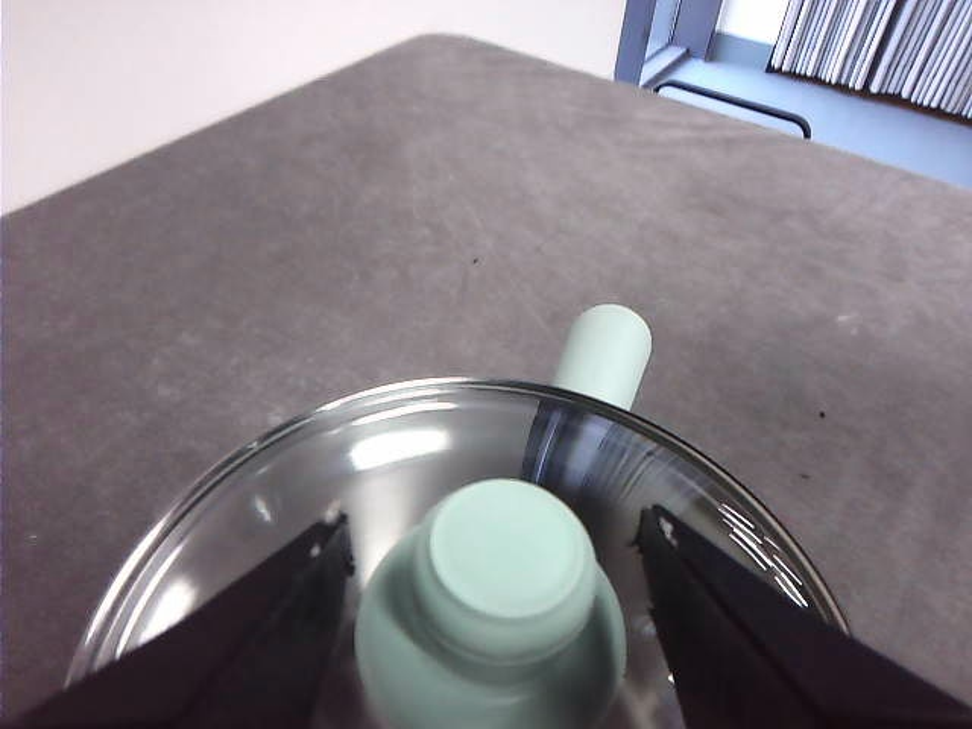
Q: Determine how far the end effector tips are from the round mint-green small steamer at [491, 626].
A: The round mint-green small steamer at [491, 626] is 0.022 m away.
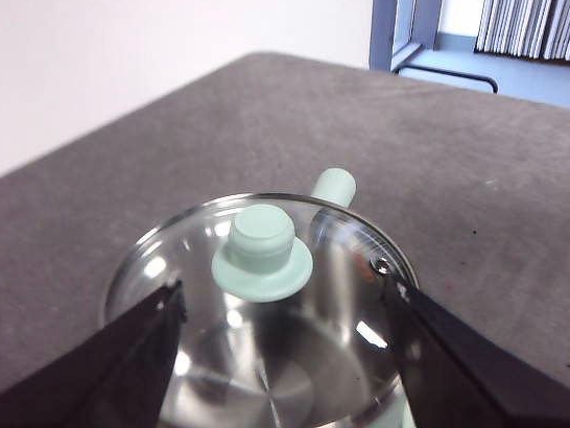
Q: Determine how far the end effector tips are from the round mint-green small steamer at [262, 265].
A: The round mint-green small steamer at [262, 265] is 0.097 m away.
